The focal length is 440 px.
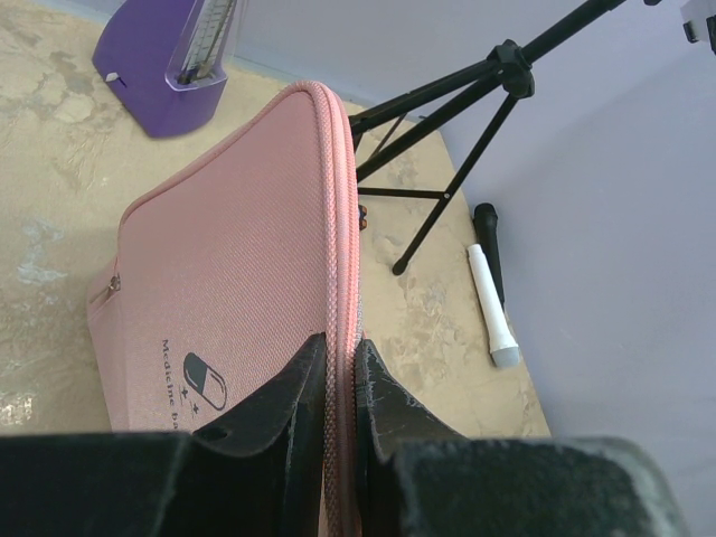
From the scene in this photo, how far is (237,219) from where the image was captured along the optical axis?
19.7 centimetres

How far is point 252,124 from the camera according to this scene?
0.676 ft

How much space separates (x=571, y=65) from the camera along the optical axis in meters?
0.785

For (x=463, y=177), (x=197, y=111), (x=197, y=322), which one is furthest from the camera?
(x=463, y=177)

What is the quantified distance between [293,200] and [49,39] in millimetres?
430

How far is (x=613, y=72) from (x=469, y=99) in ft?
1.411

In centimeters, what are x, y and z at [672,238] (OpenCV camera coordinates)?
(49.8, -5.4, 69.8)

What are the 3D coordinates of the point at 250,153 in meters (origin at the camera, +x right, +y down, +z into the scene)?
(-0.053, -0.055, 0.201)

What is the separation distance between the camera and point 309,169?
0.169 m

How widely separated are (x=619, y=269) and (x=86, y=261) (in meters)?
0.783

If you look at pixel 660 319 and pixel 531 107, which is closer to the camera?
pixel 660 319

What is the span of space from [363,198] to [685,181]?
0.512 m

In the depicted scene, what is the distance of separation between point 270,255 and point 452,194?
0.423 m

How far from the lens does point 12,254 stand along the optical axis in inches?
13.48

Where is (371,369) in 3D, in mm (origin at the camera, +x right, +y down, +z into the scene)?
(2, 24, 109)

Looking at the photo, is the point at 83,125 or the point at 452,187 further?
the point at 452,187

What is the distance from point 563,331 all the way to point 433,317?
0.983 ft

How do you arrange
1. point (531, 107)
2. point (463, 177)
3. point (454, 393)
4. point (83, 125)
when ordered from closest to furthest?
point (83, 125)
point (463, 177)
point (454, 393)
point (531, 107)

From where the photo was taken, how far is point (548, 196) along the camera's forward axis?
829 mm

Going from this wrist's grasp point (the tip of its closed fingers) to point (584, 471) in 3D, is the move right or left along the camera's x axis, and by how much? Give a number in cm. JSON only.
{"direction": "right", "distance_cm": 2.4}

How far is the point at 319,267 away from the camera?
0.502ft

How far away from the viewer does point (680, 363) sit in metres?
0.702

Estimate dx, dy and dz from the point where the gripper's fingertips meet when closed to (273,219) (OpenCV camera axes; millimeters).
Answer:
(-29, -46, 30)

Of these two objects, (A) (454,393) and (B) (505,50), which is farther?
(A) (454,393)

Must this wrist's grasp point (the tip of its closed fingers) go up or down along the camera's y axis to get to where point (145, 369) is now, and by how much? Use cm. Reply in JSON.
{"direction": "down", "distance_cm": 3.0}

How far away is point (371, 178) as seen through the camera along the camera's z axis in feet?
2.363

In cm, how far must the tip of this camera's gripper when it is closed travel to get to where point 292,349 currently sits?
2.2
